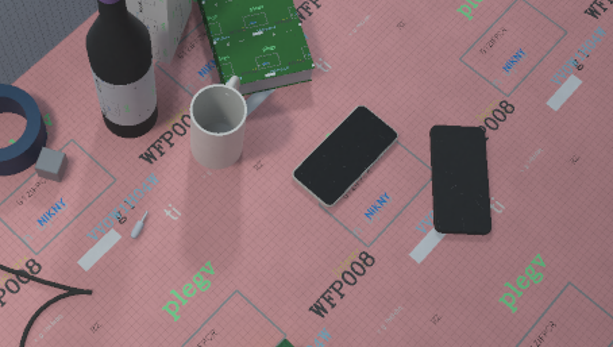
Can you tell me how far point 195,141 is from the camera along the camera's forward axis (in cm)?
105.5

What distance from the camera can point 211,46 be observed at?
45.97 inches

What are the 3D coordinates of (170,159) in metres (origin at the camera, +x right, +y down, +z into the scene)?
(-0.183, -0.019, 1.103)

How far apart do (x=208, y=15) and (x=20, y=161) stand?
329mm

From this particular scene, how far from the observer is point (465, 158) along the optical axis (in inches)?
45.17

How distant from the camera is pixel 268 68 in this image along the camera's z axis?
1133mm

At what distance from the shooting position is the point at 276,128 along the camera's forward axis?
113.9 cm

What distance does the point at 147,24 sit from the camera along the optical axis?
1.078m

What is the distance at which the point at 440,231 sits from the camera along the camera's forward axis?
1.104m

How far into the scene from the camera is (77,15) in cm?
144.5

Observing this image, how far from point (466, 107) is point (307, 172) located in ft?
0.820

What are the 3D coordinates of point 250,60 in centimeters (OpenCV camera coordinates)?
(-7.7, -15.5, 113.4)

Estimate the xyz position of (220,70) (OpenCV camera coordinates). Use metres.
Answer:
(-0.118, -0.141, 1.132)

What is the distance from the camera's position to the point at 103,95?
100.8cm

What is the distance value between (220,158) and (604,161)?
0.527 metres
